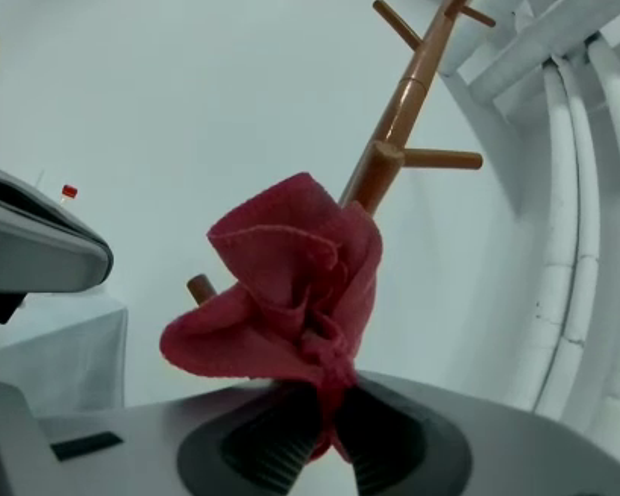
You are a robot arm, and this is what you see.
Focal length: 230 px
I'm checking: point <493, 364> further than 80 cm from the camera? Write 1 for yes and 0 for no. 0
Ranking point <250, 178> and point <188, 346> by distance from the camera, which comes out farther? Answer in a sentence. My answer is point <250, 178>.
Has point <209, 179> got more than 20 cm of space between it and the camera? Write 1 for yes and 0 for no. 1
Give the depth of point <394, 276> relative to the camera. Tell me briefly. Roughly 42.9 cm from the viewpoint.
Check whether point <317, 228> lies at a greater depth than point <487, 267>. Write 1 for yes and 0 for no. 0
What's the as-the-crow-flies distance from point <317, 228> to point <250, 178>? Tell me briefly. Straight line: 37.5 cm.
